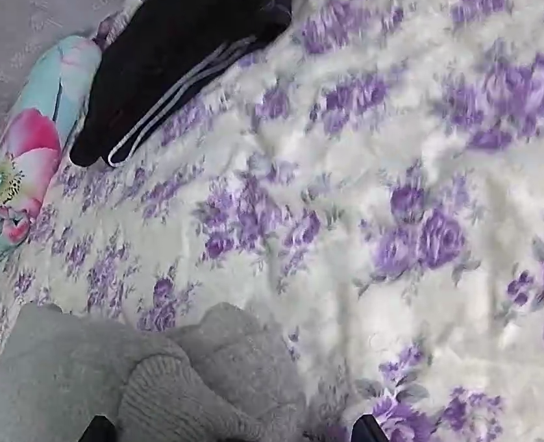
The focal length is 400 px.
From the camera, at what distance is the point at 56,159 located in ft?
1.959

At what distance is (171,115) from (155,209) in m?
0.137

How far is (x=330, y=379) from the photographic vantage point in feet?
0.485

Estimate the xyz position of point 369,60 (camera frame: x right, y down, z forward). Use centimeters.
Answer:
(6.1, -10.3, 23.2)

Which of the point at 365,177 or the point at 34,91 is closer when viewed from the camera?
the point at 365,177

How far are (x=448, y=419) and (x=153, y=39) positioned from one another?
0.382 meters

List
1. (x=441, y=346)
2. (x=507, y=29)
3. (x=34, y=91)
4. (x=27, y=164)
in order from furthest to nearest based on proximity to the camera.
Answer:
(x=34, y=91) → (x=27, y=164) → (x=507, y=29) → (x=441, y=346)

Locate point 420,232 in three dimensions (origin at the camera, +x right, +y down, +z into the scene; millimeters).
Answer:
(60, 2, 155)

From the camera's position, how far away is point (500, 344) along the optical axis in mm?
113

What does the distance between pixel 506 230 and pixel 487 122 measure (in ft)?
0.192

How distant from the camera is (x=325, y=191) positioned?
0.201m

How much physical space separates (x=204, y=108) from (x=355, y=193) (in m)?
0.200

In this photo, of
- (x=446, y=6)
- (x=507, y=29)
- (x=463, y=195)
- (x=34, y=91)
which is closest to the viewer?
(x=463, y=195)

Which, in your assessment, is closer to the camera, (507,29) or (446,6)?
(507,29)

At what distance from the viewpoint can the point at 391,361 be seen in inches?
5.34

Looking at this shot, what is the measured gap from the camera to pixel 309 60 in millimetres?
273

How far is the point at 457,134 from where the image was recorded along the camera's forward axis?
0.167 metres

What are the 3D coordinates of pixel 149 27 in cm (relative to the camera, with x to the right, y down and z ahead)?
(-11.8, -20.9, 37.0)

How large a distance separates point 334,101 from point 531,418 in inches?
7.61

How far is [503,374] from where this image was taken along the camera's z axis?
10.7 centimetres

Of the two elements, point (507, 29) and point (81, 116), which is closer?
point (507, 29)

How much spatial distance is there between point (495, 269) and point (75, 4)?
0.842 m

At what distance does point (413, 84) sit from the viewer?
0.200 meters
